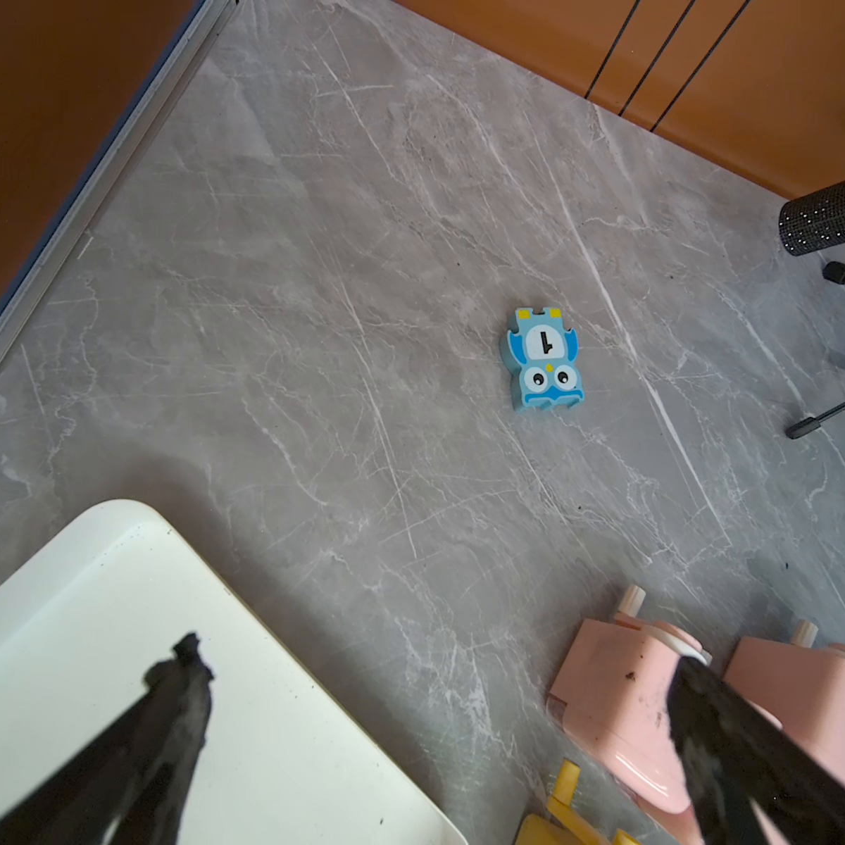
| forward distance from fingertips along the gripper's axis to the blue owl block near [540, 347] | 10.3 in. |
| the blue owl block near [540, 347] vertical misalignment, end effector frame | Down: 1.0 in. |
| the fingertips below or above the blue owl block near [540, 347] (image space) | Below. |
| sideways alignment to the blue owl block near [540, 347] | Right: 2.7 in. |
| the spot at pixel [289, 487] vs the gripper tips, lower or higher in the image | Higher. |
